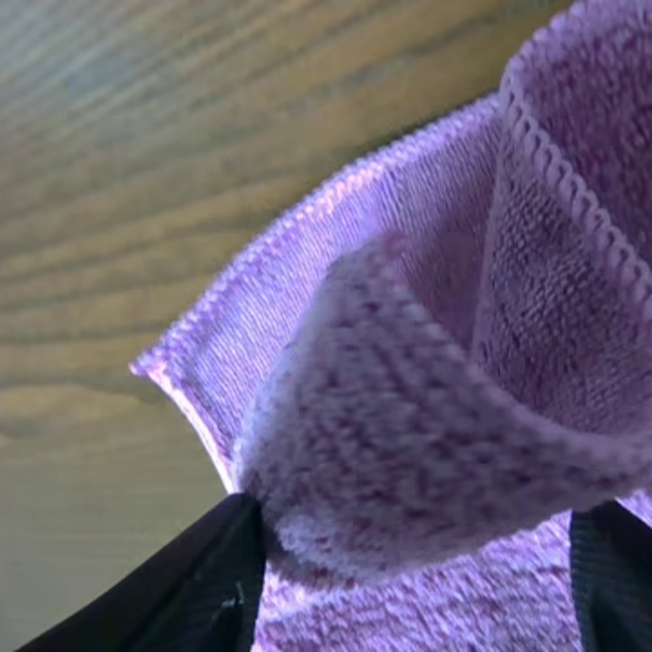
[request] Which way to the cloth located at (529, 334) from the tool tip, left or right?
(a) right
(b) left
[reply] a
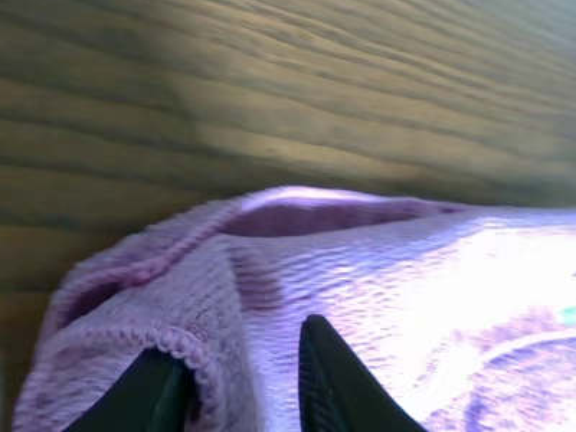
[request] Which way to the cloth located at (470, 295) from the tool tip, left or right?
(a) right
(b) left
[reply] a
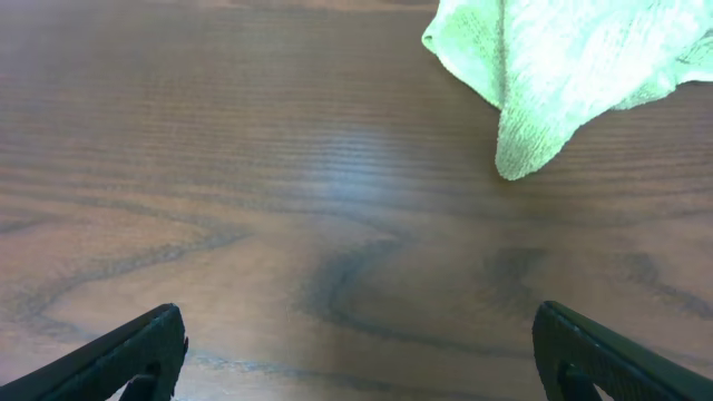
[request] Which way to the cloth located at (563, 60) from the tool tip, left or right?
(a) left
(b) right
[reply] b
